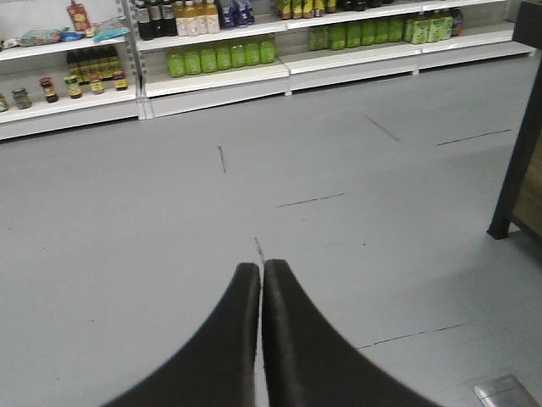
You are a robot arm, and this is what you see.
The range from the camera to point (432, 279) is four feet.
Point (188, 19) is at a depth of eight feet.
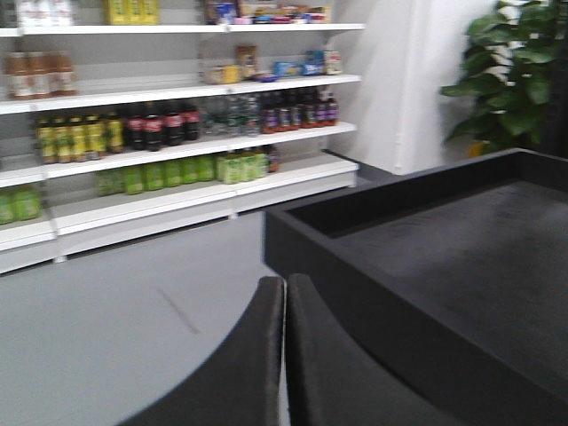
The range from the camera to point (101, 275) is six feet.
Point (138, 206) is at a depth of seven feet.
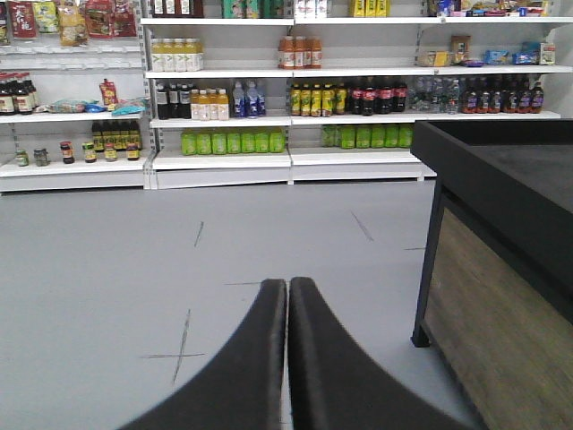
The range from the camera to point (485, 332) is three feet.
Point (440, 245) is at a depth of four feet.
